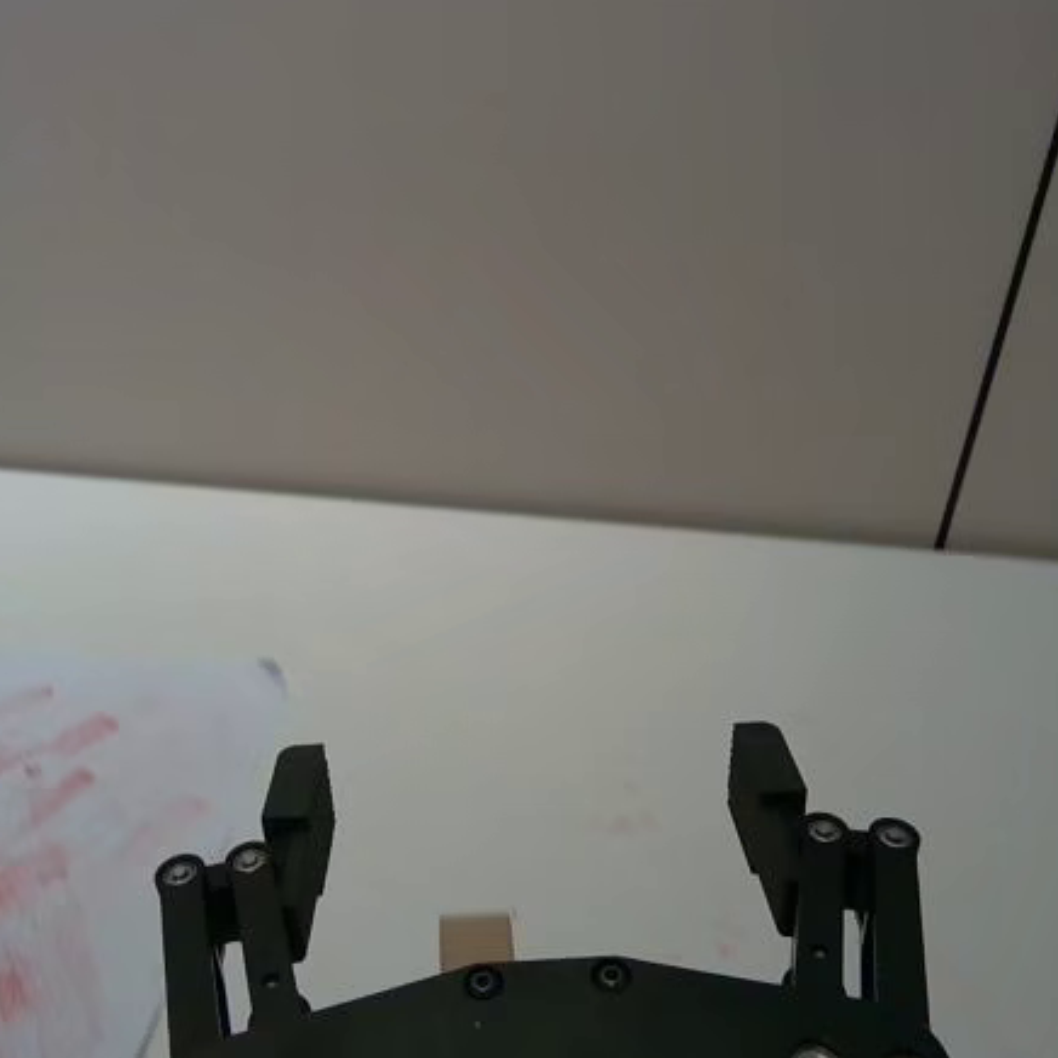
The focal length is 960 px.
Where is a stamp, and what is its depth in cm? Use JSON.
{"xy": [471, 937], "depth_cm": 28.1}
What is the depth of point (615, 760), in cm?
34.1
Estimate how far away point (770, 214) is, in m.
0.376
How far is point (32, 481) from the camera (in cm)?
49.7
